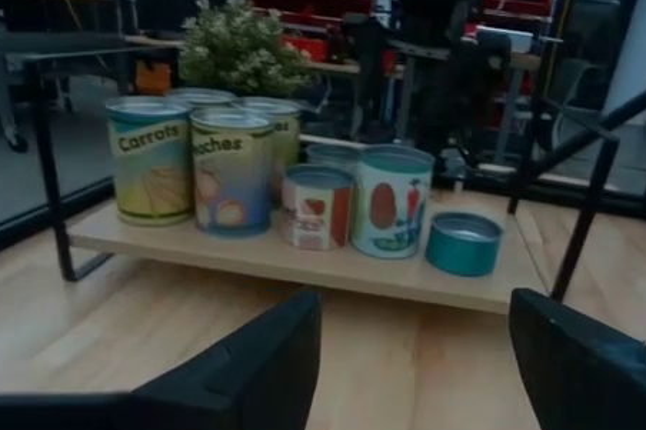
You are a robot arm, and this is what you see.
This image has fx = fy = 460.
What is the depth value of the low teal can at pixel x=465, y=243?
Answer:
Around 37.7 centimeters.
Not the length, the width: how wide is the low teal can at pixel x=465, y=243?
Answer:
About 5.8 centimeters, judging by the image.
